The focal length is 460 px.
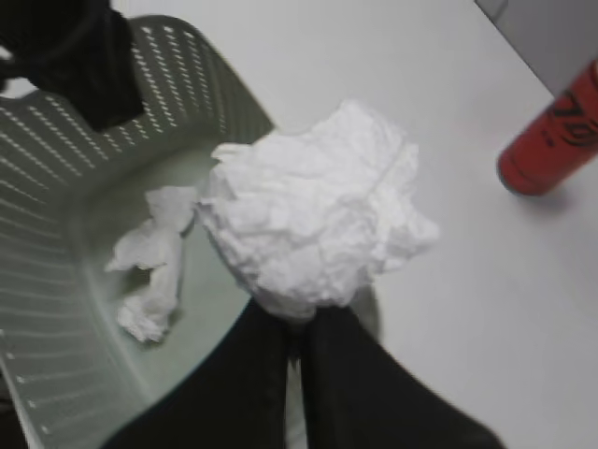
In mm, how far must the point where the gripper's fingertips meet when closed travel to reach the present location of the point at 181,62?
240

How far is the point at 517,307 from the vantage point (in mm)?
376

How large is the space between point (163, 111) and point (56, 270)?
0.452 ft

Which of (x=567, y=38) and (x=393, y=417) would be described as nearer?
(x=393, y=417)

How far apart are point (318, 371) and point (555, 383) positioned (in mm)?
356

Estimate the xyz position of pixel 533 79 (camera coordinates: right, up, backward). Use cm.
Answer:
(23.7, 13.0, -47.0)

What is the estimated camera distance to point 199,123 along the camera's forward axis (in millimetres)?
366

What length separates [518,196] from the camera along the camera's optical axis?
416 mm

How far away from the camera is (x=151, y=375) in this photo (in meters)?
0.331

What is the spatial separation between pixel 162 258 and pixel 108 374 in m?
0.086

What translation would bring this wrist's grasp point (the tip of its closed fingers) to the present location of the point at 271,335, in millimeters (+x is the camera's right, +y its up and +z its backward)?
(-4, 2, 36)

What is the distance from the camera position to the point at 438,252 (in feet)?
1.280

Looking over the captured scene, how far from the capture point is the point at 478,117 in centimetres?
44.8

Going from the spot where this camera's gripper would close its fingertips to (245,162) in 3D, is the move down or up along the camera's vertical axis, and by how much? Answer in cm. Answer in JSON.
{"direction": "up", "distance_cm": 3.5}

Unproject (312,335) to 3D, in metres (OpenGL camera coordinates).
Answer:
(0.002, -0.024, -0.087)

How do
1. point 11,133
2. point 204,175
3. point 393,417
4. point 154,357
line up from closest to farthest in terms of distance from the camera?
1. point 393,417
2. point 11,133
3. point 154,357
4. point 204,175

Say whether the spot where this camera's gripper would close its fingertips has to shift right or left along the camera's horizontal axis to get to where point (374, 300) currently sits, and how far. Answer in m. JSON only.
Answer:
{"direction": "right", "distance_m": 0.060}

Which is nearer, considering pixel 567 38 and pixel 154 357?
pixel 154 357

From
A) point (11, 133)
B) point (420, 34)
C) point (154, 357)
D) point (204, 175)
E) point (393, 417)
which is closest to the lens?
point (393, 417)

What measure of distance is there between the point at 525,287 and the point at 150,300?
300 millimetres

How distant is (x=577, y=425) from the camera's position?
0.342m

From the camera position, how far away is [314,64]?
18.12 inches

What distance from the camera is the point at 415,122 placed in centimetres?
44.1

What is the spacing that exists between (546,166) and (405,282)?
0.469ft

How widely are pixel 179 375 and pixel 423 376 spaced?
0.594ft

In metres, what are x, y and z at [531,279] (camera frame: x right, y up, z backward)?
(0.192, -0.060, -0.386)
